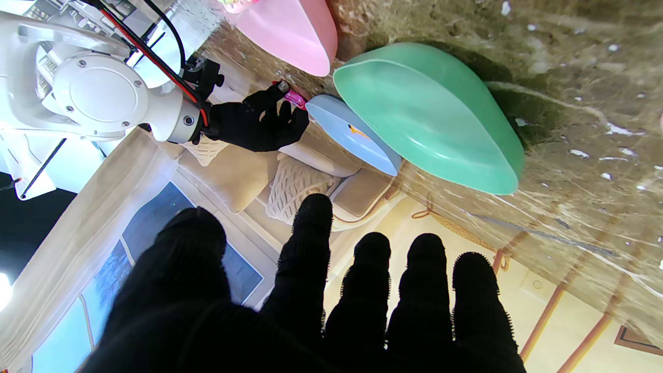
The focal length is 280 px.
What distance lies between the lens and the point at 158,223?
0.860 metres

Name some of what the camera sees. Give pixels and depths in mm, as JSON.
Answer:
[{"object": "green dish", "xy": [430, 114], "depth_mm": 205}]

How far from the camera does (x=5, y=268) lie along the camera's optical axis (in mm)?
2521

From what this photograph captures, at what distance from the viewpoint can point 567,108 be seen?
0.126m

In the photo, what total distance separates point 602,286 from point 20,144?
2.880 metres

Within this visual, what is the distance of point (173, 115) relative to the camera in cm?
34.2

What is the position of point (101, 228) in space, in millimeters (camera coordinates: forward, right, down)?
(866, -717, 113)

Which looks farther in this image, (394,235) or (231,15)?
(394,235)

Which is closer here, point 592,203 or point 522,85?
point 522,85

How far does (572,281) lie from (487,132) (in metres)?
0.374

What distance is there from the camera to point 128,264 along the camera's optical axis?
2.712 ft

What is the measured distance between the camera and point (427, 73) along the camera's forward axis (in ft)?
0.426

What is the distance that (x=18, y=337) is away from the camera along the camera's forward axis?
78.9 cm

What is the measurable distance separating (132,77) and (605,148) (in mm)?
387

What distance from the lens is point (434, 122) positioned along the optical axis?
0.696 feet

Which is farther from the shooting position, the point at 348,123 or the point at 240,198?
the point at 240,198

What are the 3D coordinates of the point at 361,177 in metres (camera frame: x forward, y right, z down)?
(0.695, 0.068, -0.033)

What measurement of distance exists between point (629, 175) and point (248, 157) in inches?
31.92
